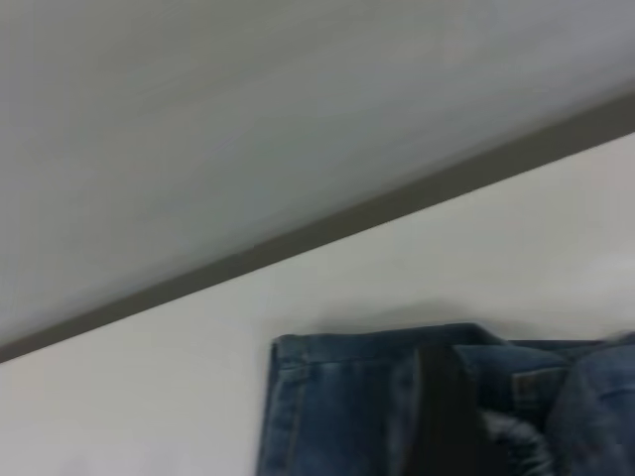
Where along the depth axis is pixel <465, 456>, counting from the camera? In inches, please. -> The camera is 3.3in from pixel <465, 456>.
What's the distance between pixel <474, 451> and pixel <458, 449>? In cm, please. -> Roughly 0.2cm.
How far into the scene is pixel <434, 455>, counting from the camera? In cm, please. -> Pixel <434, 455> sits about 8.5cm away.
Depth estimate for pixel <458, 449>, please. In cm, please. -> 8.6cm, roughly.
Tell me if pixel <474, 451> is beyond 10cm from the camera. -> no
